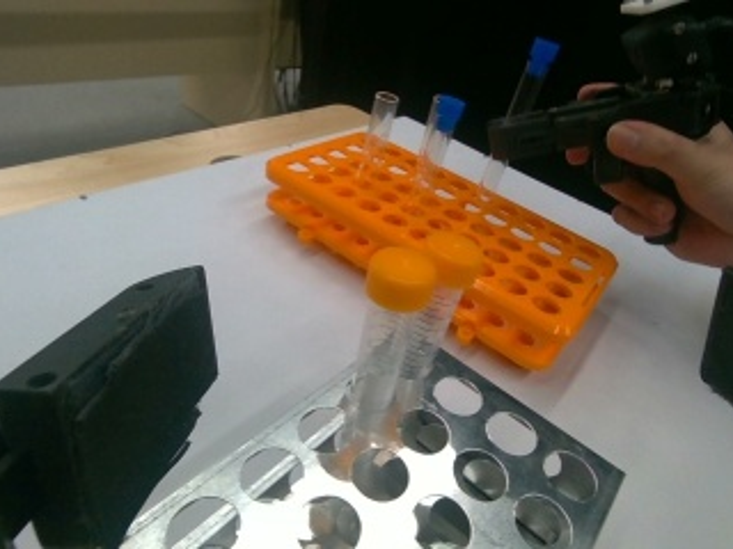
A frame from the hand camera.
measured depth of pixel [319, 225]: 36.0 cm
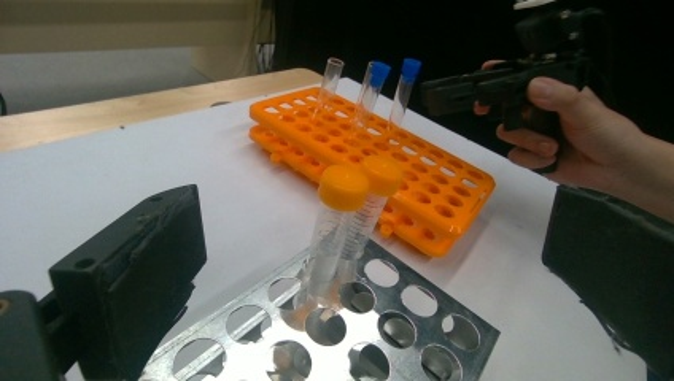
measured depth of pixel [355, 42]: 133.8 cm
